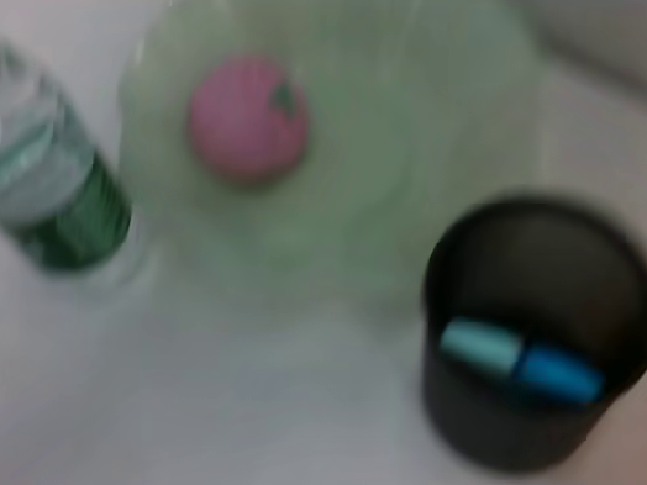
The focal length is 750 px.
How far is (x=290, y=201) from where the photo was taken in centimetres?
41.5

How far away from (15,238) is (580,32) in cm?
32.3

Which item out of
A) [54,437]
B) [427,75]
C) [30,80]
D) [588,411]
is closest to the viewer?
[588,411]

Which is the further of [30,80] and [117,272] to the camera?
[117,272]

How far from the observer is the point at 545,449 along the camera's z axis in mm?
300

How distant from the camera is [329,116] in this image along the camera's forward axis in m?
0.438

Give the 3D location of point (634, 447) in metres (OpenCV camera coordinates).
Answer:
(0.140, 0.092, 0.343)

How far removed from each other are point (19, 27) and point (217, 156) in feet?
0.683

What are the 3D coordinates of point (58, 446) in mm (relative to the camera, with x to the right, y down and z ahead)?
(-129, 99, 369)

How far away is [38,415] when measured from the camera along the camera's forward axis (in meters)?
0.377

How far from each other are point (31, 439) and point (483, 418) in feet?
0.735

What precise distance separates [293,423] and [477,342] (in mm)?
125

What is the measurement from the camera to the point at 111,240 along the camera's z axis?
0.373 meters

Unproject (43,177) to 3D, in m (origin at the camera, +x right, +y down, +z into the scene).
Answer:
(-0.119, -0.028, 0.318)

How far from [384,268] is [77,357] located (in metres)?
0.166

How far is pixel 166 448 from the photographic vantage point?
363 mm

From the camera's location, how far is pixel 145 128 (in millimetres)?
391

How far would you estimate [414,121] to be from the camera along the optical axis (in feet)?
1.408

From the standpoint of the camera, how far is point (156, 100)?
40.4 cm

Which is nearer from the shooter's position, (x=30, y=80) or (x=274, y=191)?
(x=30, y=80)

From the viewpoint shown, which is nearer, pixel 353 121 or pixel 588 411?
pixel 588 411

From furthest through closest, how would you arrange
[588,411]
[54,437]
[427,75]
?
[427,75], [54,437], [588,411]

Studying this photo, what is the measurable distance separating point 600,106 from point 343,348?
0.662ft
